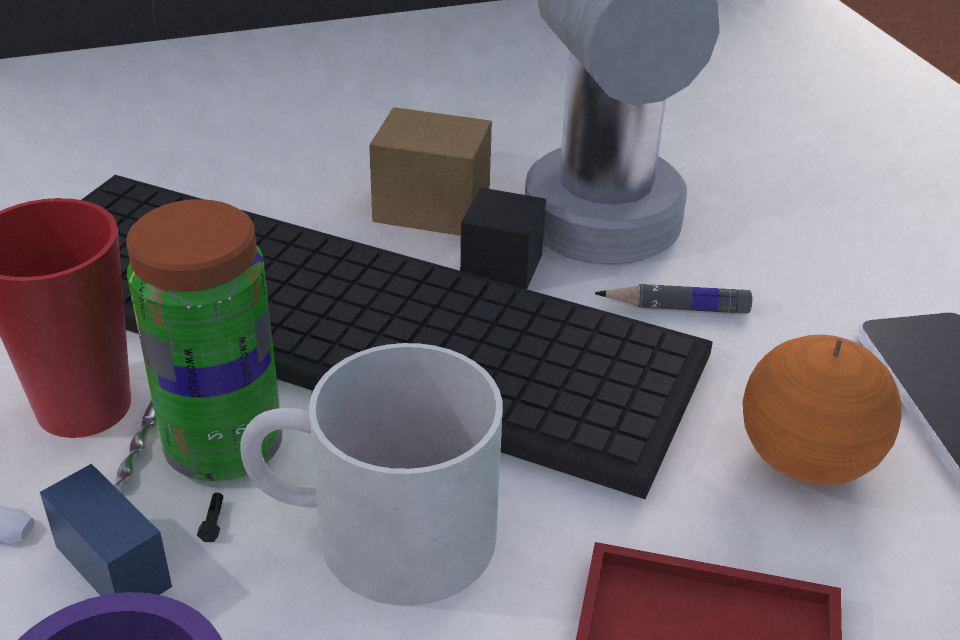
Going straight from the jar near [203, 333] to the block near [503, 236] covers 9.4 inches.
Between the jar near [203, 333] and the block near [503, 236], the greater distance from the camera belongs to the block.
Taking the spot at pixel [495, 391] as the reference, the spot at pixel [728, 49] is farther away by 19.7 inches.
Along the camera's viewing axis, the spot at pixel [91, 291] is 22.7 inches out.
Checking the cup near [65, 313] against the spot at pixel [386, 335], the farther from the camera turns out to be the spot at pixel [386, 335].
As for the spot at pixel [85, 74] and the spot at pixel [242, 295], the farther away is the spot at pixel [85, 74].
